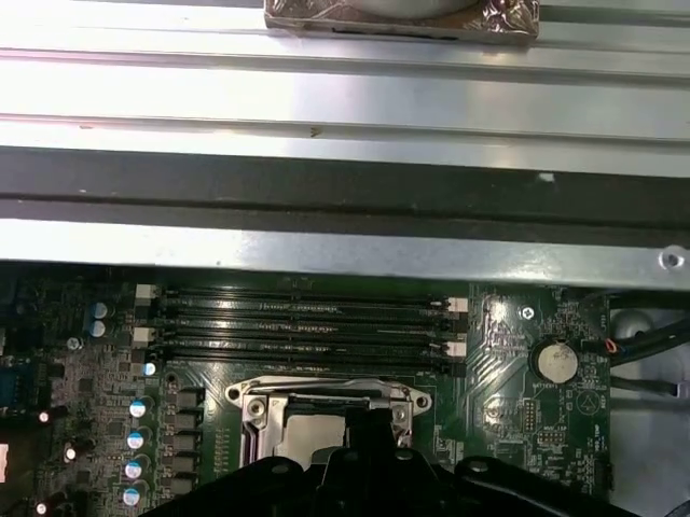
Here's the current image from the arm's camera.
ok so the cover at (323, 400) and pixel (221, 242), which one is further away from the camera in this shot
cover at (323, 400)

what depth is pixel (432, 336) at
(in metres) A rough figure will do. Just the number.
0.21

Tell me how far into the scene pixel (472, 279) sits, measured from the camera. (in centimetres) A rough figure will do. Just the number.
7

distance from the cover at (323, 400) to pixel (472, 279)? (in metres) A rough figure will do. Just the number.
0.16

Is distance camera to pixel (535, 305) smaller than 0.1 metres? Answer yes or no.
No.

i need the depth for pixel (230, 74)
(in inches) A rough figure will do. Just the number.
10

